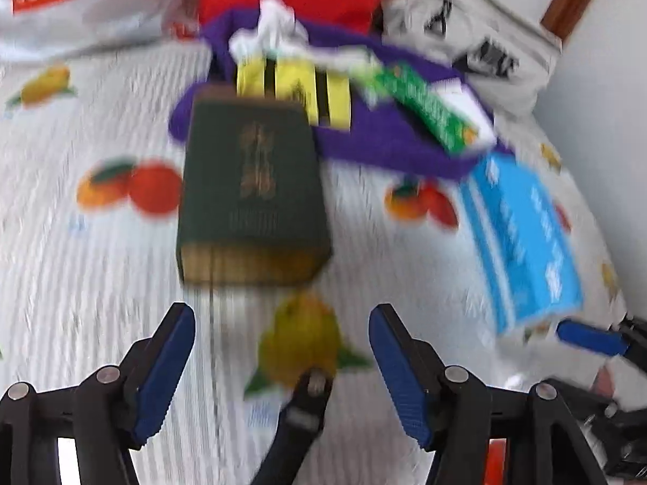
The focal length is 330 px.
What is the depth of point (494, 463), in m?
0.164
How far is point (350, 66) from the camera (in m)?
0.323
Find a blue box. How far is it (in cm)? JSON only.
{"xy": [524, 244], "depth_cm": 21.3}
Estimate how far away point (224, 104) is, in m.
0.199
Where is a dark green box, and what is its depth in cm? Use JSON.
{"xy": [253, 190], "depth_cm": 16.9}
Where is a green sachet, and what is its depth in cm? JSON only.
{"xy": [422, 104], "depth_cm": 31.5}
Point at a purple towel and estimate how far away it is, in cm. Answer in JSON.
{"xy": [374, 142], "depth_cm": 25.6}
